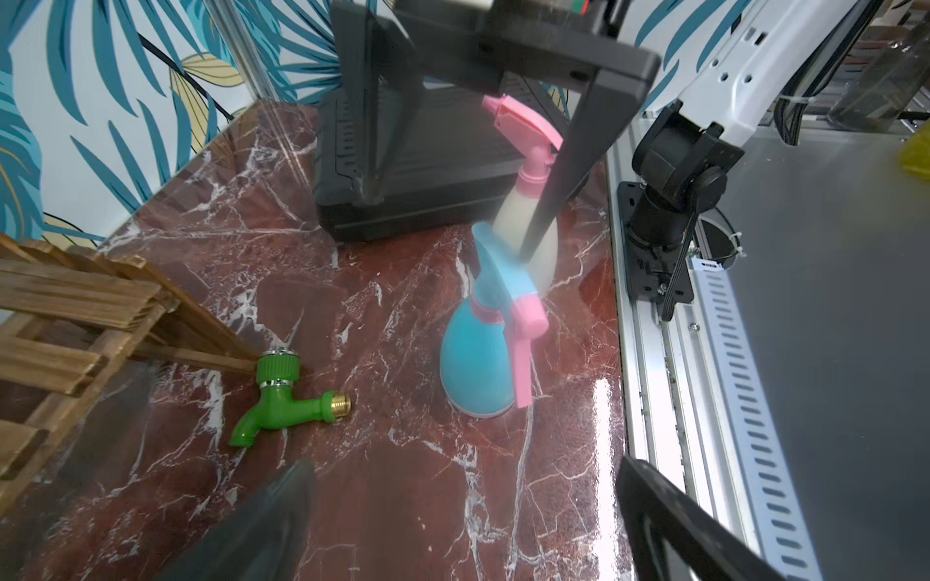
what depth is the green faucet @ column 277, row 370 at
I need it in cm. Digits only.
31.5
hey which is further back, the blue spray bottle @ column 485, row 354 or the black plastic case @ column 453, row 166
black plastic case
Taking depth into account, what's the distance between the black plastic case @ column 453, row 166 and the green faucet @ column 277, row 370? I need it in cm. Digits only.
29.7
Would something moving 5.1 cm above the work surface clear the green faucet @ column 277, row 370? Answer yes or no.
Yes.
